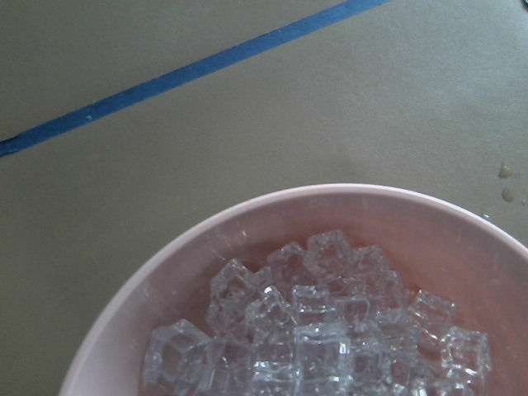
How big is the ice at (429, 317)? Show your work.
Actual size: about 2.6 cm
Opposite edges: (419, 344), (438, 296)
Size in pixels = sqrt((438 - 419)^2 + (344 - 296)^2) = 52 px
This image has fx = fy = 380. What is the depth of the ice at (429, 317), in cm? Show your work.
Depth = focal length * actual size / size in pixels = 380 * 2.6 / 52 = 19.0 cm
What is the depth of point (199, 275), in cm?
17.7
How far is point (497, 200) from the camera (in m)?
0.239
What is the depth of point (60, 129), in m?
0.232
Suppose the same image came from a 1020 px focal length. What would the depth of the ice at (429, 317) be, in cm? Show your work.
Depth = focal length * actual size / size in pixels = 1020 * 2.6 / 52 = 51.0 cm
